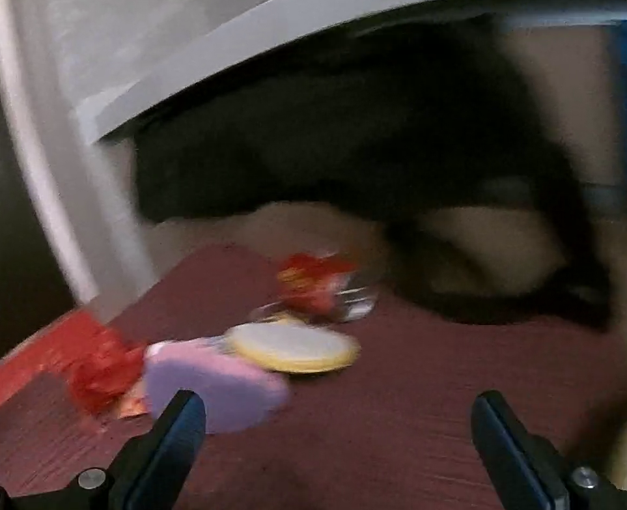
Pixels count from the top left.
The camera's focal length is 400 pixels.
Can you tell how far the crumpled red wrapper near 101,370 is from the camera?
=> roughly 33.2cm
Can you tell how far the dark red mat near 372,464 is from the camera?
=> roughly 24.3cm
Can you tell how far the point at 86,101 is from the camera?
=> roughly 78.4cm
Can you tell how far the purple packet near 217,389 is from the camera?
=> roughly 29.0cm
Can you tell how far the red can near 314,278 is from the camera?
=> roughly 41.4cm
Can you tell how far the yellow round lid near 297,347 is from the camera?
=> roughly 32.6cm
